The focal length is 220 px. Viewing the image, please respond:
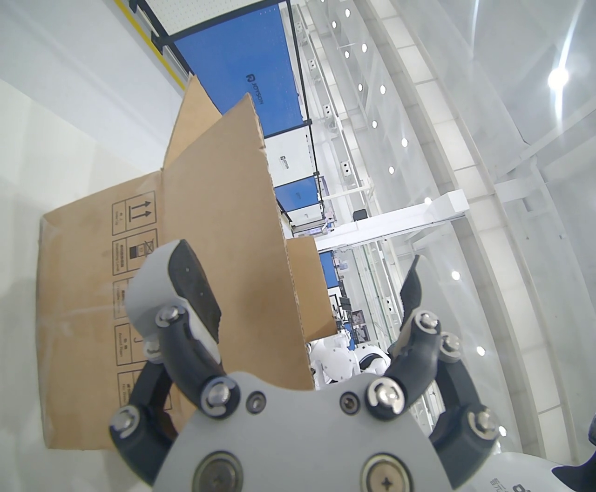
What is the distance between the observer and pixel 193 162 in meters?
0.185

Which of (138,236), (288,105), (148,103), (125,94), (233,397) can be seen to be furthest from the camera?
(288,105)

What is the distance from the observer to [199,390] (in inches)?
2.54

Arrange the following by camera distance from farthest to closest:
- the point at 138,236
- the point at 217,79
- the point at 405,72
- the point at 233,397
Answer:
1. the point at 405,72
2. the point at 217,79
3. the point at 138,236
4. the point at 233,397

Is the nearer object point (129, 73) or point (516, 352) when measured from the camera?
point (129, 73)

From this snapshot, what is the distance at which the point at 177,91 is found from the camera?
1.928 metres

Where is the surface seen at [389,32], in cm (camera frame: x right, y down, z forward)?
(265.3, -665.0, 648.8)

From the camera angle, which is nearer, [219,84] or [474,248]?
[219,84]

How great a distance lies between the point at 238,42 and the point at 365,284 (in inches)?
297.96

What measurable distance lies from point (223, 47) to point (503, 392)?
9.278 meters

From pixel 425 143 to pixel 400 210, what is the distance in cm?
216.5

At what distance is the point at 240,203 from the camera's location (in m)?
0.157

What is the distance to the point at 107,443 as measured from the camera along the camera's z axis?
0.165m

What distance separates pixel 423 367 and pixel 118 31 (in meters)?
2.251

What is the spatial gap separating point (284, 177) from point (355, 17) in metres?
7.487

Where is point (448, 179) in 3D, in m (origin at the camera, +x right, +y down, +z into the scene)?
(4.066, -1.876, 6.184)

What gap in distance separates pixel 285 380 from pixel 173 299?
8.8cm

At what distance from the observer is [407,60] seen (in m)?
6.307

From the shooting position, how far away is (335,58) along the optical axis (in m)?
7.783

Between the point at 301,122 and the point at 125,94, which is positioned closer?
the point at 125,94

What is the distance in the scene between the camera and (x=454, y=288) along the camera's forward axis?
22.119 feet

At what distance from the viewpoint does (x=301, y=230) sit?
6999 millimetres

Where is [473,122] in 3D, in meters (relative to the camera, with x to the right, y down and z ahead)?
(4.502, -3.288, 5.657)
